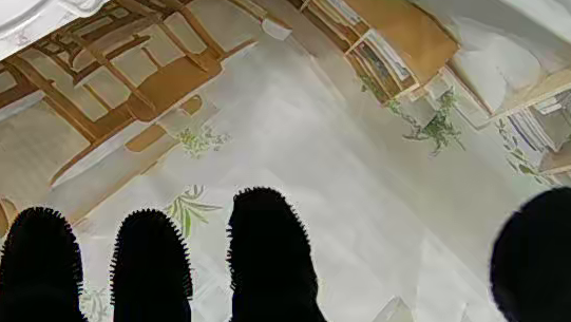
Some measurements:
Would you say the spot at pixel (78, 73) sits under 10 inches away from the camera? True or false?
false
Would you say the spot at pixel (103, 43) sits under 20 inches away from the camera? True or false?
false
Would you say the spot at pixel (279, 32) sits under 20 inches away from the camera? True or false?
false
